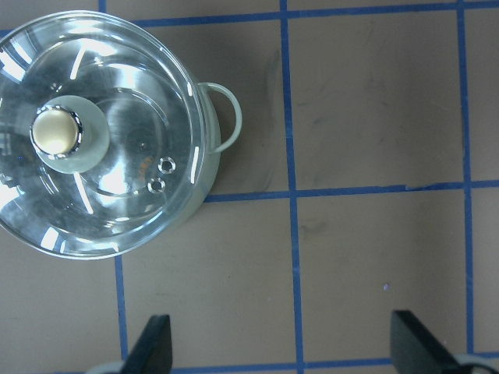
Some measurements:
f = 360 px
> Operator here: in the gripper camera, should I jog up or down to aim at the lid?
up
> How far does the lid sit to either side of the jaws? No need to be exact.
15 cm left
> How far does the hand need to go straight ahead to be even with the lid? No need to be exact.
roughly 18 cm
